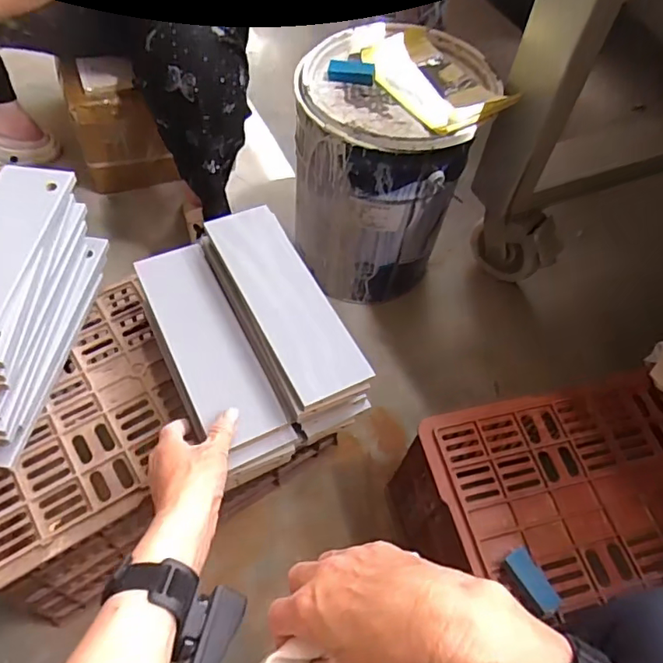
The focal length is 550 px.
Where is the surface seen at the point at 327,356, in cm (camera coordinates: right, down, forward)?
(-0.4, 2.6, 57.3)

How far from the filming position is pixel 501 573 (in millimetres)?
569

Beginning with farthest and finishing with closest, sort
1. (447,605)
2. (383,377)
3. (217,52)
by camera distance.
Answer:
(383,377) > (217,52) > (447,605)

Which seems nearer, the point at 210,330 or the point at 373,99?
the point at 210,330

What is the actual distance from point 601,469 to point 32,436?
2.131 feet

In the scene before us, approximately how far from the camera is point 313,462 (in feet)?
2.819

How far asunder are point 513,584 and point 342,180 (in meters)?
0.562

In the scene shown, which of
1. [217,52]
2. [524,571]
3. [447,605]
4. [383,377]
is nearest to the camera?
[447,605]

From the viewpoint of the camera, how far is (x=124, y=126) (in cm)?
101.8

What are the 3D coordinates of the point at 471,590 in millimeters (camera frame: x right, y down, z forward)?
(76, 141, 298)

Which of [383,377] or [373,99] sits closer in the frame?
[373,99]

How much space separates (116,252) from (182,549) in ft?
2.576

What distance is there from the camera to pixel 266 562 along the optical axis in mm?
769

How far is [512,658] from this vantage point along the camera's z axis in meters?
0.272

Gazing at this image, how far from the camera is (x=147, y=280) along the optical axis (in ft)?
2.099

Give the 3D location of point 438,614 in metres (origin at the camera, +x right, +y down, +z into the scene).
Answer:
(0.056, 0.148, 0.286)

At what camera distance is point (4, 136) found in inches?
42.52

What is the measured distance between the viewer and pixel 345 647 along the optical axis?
0.308 m

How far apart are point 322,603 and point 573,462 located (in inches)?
17.24

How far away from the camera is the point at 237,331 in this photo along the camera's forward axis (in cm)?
61.4

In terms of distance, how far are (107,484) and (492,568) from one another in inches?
16.48

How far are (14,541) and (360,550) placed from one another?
40.0 centimetres

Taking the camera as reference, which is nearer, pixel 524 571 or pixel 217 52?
pixel 524 571
